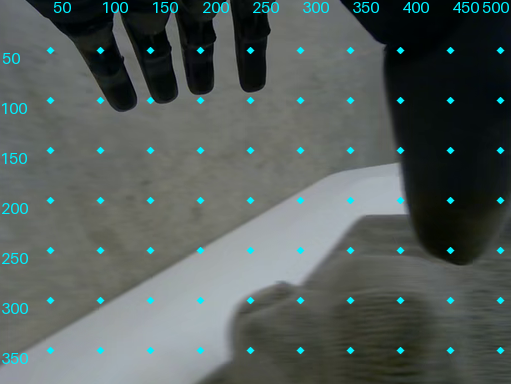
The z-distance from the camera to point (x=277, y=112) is 0.838 m.
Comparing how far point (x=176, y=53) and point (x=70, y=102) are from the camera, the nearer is point (x=70, y=102).
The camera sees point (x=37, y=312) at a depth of 0.506 m.
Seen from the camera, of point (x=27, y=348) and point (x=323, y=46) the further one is point (x=323, y=46).
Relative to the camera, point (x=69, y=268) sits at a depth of 0.536 m.
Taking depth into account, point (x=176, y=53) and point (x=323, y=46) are 0.483 m apart.
